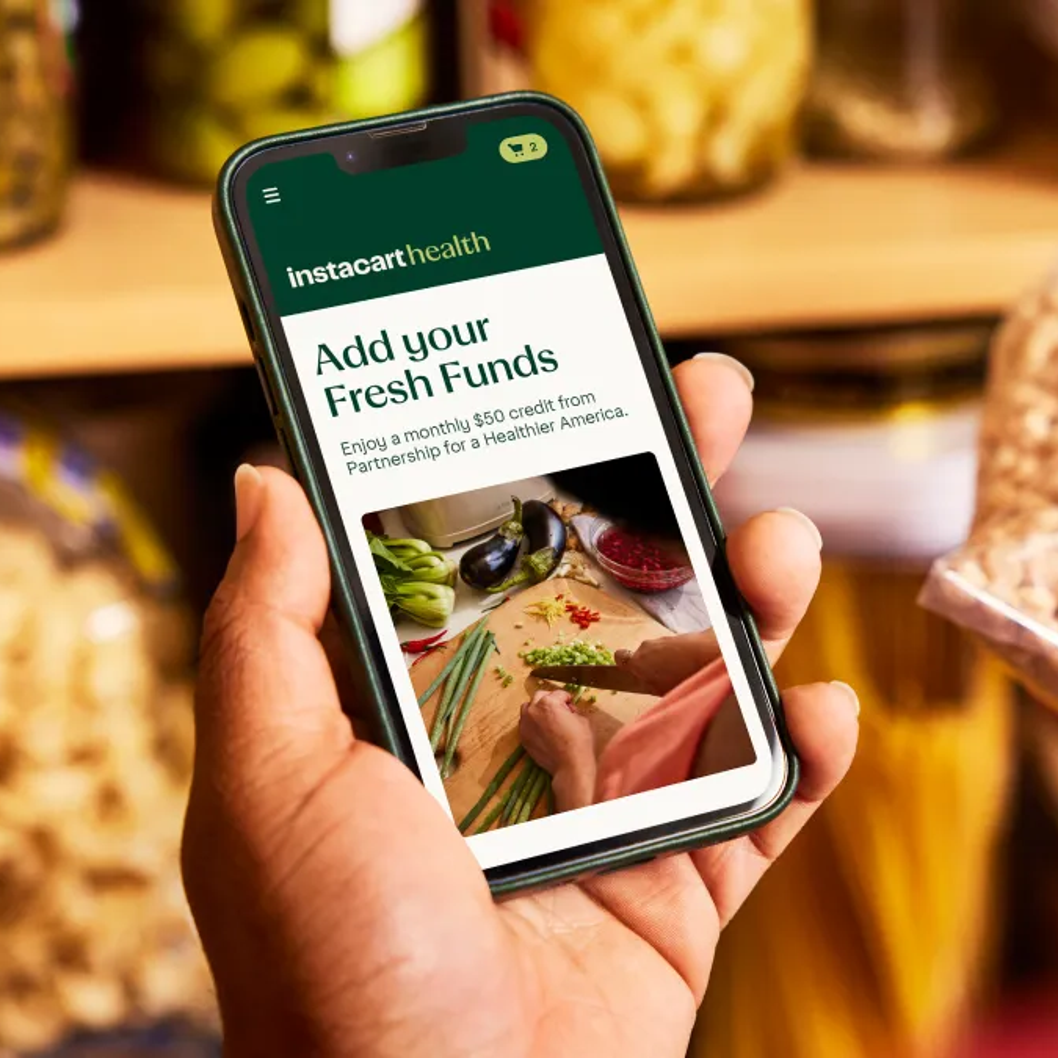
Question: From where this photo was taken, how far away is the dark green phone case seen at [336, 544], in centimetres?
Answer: 47 cm.

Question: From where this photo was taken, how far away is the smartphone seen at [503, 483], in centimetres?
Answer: 48 cm.

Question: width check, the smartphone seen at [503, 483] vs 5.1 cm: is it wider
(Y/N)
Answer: Y.

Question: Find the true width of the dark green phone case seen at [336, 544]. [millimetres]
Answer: 71 mm.

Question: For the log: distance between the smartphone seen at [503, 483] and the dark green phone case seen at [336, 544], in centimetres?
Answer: 3 cm.

